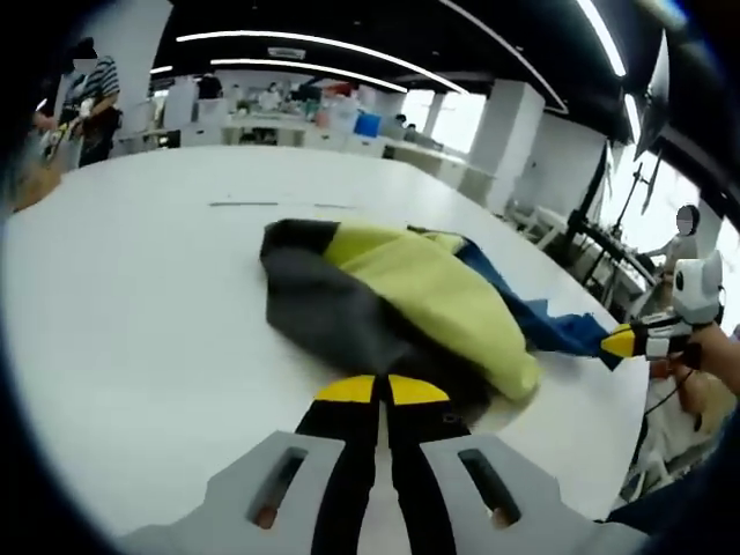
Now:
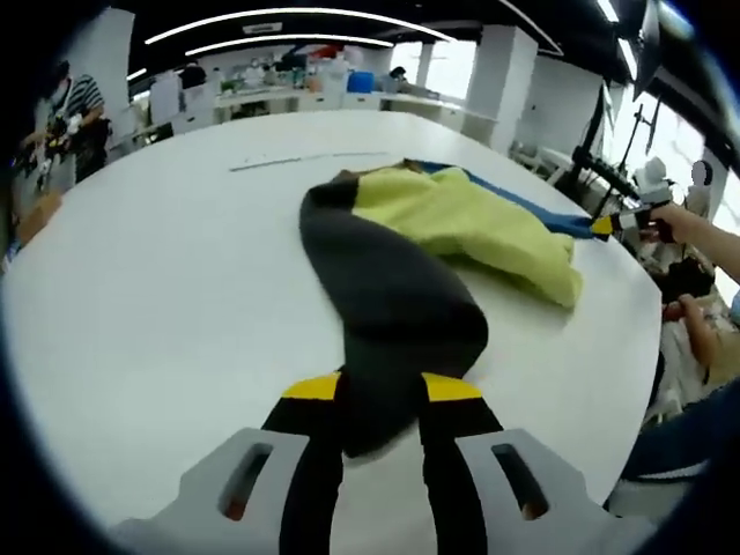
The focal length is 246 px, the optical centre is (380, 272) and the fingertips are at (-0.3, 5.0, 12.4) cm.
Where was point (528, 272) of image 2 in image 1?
[480, 358]
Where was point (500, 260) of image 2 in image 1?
[453, 341]
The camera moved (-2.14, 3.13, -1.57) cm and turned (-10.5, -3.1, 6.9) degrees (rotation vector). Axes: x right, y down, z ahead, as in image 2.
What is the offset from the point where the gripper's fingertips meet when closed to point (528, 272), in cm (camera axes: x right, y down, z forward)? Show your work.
Match in image 1: (480, 358)
Lens distortion: too large to triangulate
Estimated depth ≈ 17.9 cm
Right of the camera ≈ 12.4 cm
Down from the camera ≈ 0.0 cm
Offset = (right, down, depth) - fingertips = (12.4, 0.0, 17.9) - (-0.3, 5.0, 12.4) = (12.7, -5.0, 5.5) cm
Would the fingertips close on that exact spot? no
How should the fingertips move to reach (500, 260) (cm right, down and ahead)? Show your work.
Match in image 1: (453, 341)
Lens distortion: too large to triangulate
Estimated depth ≈ 18.8 cm
Right of the camera ≈ 10.0 cm
Down from the camera ≈ -1.0 cm
Offset = (right, down, depth) - fingertips = (10.0, -1.0, 18.8) - (-0.3, 5.0, 12.4) = (10.3, -6.0, 6.4) cm
Would the fingertips close on that exact spot? no
